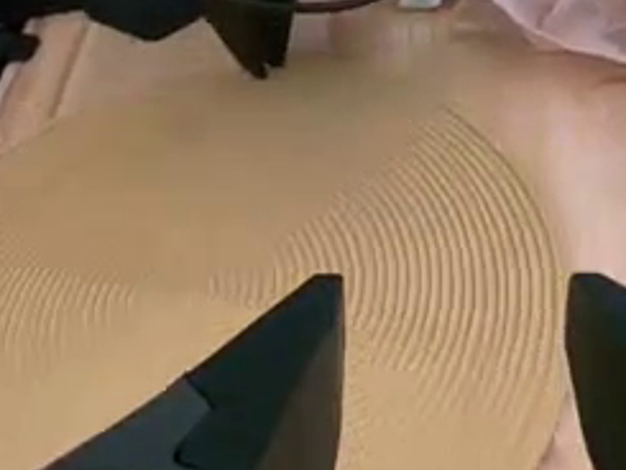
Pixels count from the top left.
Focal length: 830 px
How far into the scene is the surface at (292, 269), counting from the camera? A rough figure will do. 41 centimetres
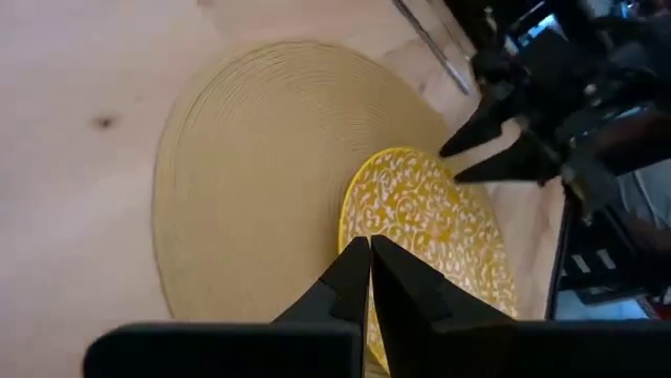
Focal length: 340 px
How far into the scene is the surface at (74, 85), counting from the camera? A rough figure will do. 19 centimetres
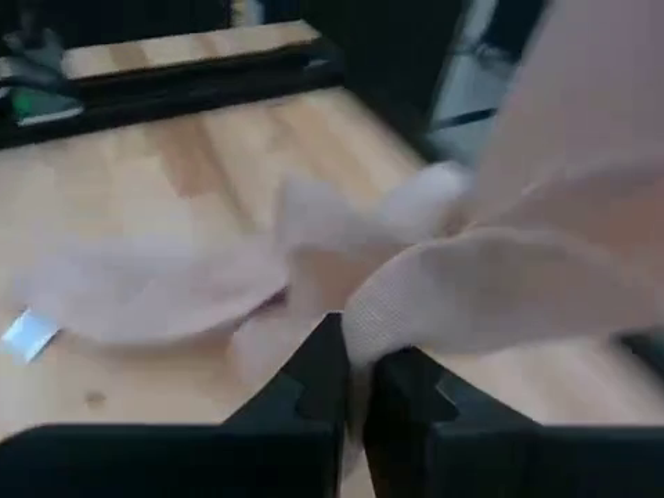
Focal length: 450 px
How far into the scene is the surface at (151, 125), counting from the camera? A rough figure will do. 43 centimetres
